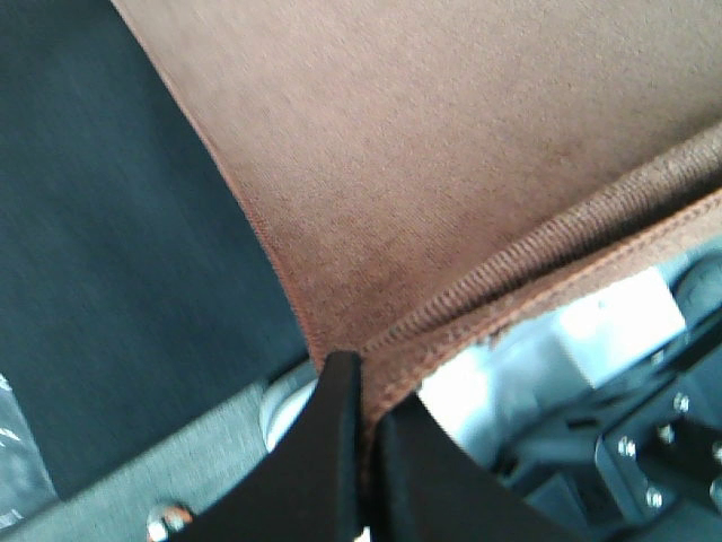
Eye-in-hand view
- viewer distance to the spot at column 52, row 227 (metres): 0.32
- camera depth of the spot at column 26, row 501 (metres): 0.31
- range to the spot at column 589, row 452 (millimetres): 360
